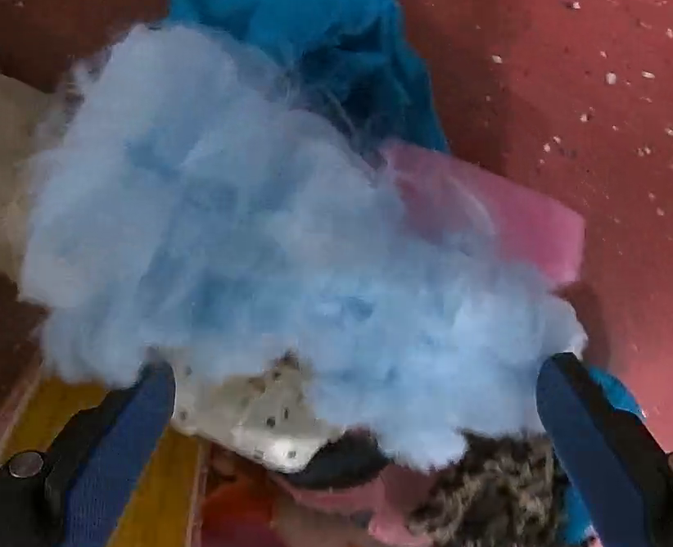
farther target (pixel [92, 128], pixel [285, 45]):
Pixel [285, 45].
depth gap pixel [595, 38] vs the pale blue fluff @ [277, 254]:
3.3 cm.
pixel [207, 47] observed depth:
8.9 cm.
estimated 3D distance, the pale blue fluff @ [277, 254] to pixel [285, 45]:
5.3 cm.
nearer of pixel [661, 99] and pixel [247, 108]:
Pixel [247, 108].
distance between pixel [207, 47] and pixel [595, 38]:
12.0 cm.
